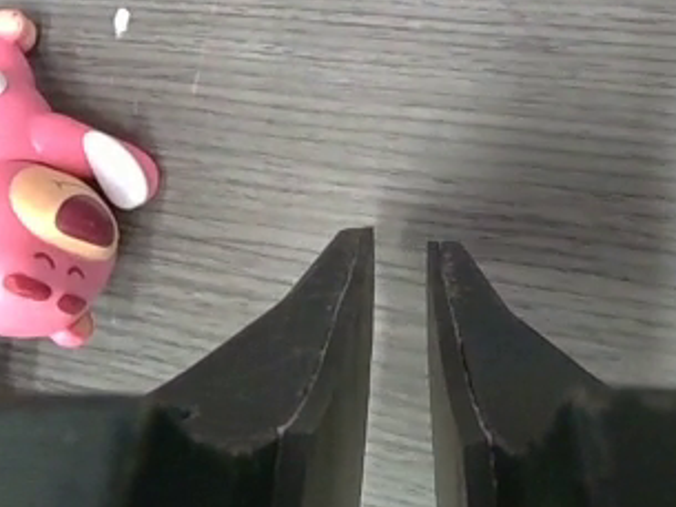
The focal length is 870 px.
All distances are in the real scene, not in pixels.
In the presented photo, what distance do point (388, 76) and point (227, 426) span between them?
0.094 meters

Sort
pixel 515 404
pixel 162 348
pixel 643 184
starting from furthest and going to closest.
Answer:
pixel 162 348 > pixel 643 184 > pixel 515 404

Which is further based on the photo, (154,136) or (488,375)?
(154,136)

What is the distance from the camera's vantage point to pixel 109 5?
6.96 inches

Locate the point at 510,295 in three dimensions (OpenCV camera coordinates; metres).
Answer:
(0.031, 0.007, 0.153)

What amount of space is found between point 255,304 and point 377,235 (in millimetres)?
30

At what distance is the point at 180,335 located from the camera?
0.607ft

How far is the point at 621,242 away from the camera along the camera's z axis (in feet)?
0.470

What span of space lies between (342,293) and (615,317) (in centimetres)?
5.6

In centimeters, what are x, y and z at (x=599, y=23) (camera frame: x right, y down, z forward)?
(4.3, -3.8, 13.7)

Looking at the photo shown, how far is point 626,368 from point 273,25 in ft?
0.292

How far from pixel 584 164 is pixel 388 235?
1.51 inches

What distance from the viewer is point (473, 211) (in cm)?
15.3

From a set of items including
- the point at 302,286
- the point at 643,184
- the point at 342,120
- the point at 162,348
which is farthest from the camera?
the point at 162,348

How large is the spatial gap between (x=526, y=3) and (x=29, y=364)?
0.445ft

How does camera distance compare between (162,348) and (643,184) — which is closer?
(643,184)

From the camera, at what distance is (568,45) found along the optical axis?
0.140 metres

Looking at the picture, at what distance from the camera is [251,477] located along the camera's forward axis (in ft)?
0.153

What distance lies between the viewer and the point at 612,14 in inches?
5.36

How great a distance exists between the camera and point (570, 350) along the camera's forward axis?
0.495ft

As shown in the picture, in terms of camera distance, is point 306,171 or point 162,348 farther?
point 162,348

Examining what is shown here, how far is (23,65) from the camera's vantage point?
0.176 m

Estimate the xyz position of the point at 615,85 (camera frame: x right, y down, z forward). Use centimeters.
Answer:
(4.6, -2.8, 13.8)
